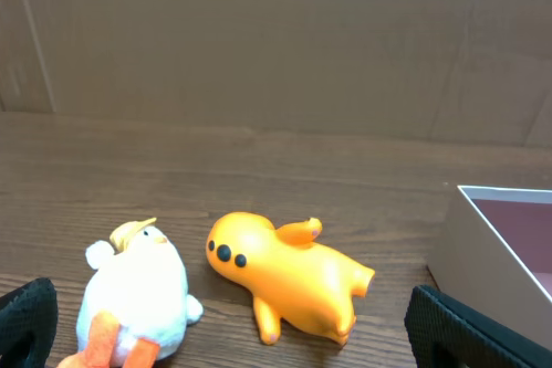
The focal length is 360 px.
Q1. If the robot kept only the left half of the image, would the white duck toy at x=136, y=295 still be visible?
A1. yes

Q2. If I want a cropped picture showing the white duck toy at x=136, y=295 without the orange toy at x=294, y=274, should I cut from the left or right side?
A2. right

